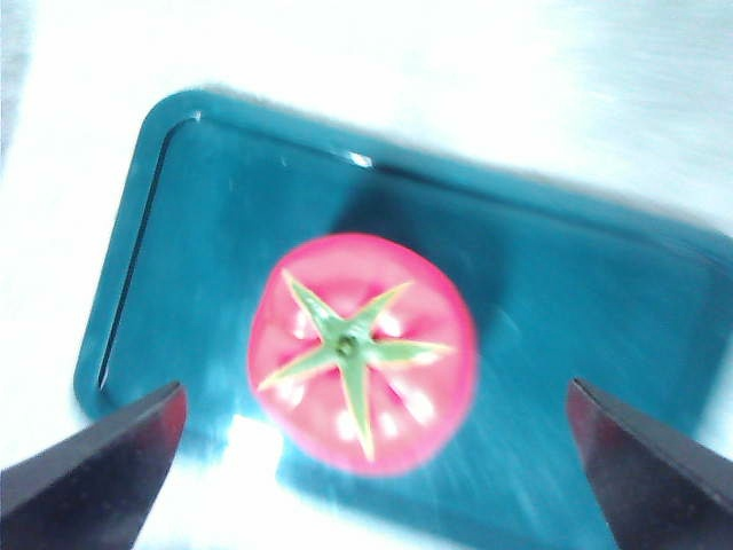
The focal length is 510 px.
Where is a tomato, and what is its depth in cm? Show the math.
Position in the image: (362, 354)
Endpoints: (326, 462), (403, 246)
Apparent size = √((403 − 326)² + (462 − 246)²) = 229 px
Actual size ≈ 7.4 cm
Distance from the camera = focal length × actual size / apparent size = 510 × 7.4 / 229 = 16.5 cm
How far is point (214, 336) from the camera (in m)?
0.226
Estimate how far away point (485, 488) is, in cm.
21.7
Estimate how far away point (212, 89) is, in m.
0.224
